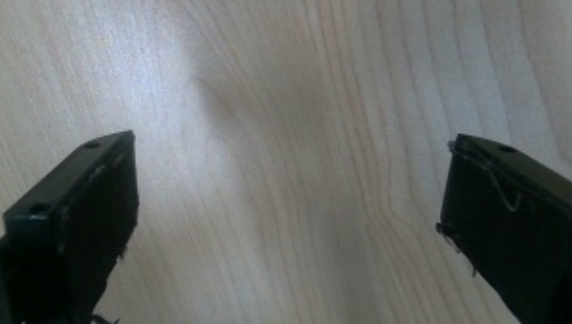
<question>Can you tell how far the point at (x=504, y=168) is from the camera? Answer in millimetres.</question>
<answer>approximately 86 millimetres</answer>
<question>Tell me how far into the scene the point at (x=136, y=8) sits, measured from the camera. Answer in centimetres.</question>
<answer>approximately 13.5 centimetres</answer>
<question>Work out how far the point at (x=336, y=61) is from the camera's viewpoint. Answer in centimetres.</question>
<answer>approximately 14.4 centimetres</answer>
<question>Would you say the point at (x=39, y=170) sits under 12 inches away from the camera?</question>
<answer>yes</answer>
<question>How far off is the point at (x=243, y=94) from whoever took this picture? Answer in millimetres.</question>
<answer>approximately 145 millimetres</answer>
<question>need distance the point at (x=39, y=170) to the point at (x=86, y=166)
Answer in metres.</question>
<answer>approximately 0.090 metres</answer>
